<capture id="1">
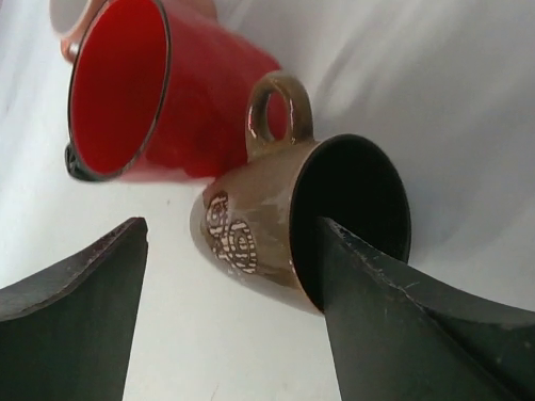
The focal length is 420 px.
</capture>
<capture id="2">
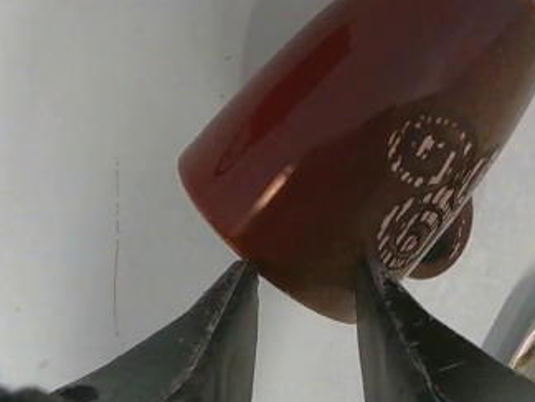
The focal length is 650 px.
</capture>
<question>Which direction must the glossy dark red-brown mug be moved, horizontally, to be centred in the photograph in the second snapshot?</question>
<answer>left</answer>
